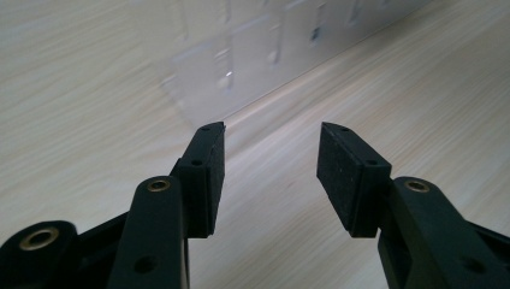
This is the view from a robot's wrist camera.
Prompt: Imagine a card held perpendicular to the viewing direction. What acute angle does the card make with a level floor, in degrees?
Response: 31

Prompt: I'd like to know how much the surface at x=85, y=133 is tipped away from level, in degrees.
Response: 0

